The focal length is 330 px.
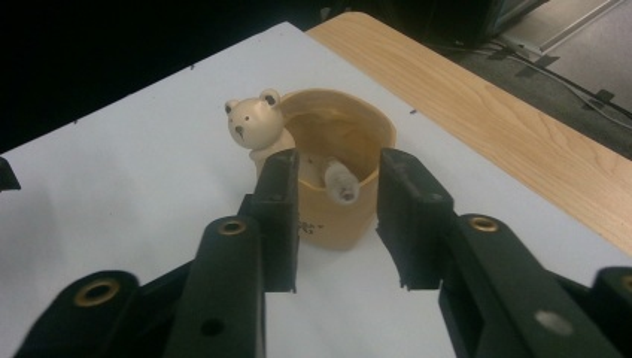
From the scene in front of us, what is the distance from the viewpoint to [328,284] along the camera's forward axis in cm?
21.0

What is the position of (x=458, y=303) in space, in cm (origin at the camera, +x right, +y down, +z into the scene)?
(3.1, 2.7, 7.0)

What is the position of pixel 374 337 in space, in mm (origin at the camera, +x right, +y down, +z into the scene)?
(35, 94, 190)

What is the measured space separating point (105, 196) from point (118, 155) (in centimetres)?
4.3

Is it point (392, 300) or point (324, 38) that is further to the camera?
point (324, 38)

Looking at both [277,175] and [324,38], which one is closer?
[277,175]

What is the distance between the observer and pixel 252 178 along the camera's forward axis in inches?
10.38

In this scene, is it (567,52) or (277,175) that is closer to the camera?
(277,175)

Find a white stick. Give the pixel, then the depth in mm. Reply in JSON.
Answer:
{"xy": [342, 182], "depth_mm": 158}

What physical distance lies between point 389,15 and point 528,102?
61.7 cm

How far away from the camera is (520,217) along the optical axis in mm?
224

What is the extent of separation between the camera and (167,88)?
33.7 cm

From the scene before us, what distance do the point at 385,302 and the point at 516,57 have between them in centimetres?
150.0

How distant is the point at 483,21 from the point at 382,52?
1139mm

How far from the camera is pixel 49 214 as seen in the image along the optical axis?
25.7cm

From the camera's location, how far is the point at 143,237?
239 millimetres

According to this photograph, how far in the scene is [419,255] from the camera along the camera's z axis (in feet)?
0.265

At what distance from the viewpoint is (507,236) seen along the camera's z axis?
7.0cm
